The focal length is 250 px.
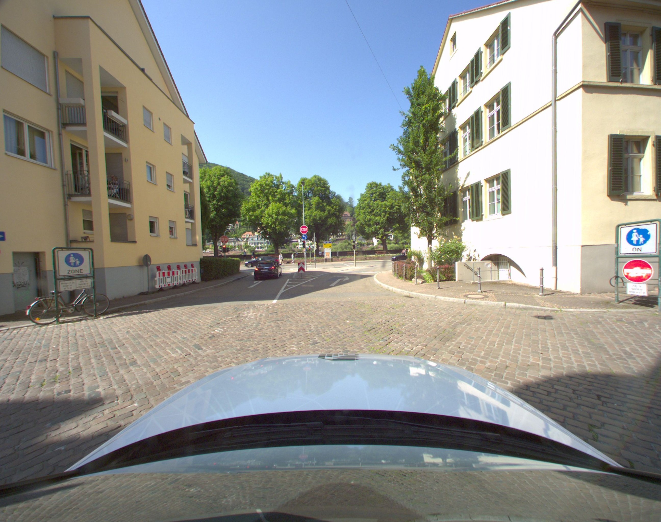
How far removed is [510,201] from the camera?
10.4 metres

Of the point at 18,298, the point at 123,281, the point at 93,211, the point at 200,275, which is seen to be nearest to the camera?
the point at 18,298

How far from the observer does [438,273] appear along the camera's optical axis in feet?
33.0

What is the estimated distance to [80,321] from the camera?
23.4 ft

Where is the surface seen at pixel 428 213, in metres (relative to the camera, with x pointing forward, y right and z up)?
(13.79, 5.20, 2.53)

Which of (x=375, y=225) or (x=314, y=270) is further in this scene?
(x=375, y=225)

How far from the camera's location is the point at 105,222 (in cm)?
1014

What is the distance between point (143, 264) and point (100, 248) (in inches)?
93.2

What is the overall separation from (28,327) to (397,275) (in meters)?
14.7

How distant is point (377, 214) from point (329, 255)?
43.3ft

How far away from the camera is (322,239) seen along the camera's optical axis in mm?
51251

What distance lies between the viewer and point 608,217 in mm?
7824

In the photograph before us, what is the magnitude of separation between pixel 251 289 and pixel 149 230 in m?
5.97

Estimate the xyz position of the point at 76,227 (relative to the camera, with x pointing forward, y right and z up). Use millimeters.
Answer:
(10253, -10702, 1292)

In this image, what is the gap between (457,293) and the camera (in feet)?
28.5

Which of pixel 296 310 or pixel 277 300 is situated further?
pixel 277 300

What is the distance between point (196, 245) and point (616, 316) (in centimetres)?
2015

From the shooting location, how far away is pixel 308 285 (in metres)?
13.9

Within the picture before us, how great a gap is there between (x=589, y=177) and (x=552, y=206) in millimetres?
1159

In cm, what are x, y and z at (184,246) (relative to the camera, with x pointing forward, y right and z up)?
(1590, -969, 85)

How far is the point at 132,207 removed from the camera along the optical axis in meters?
11.7

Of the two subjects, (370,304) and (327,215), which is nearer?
(370,304)

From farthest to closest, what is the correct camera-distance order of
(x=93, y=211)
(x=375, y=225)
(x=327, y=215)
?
(x=375, y=225)
(x=327, y=215)
(x=93, y=211)
